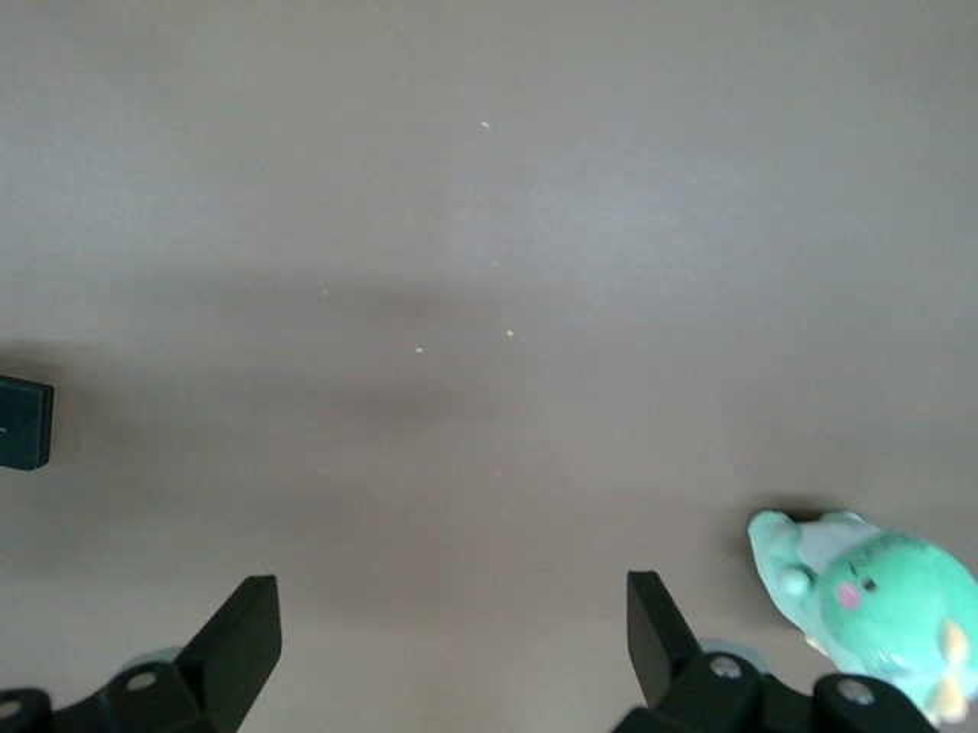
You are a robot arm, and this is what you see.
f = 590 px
Please report the distance between the lens and the green plush dinosaur @ 877,596.

0.397 m

Is the green plush dinosaur @ 877,596 further left than the gripper is?

nope

For alignment with the green plush dinosaur @ 877,596, how much vertical motion in the tool frame does the gripper need?

down: 0.121 m

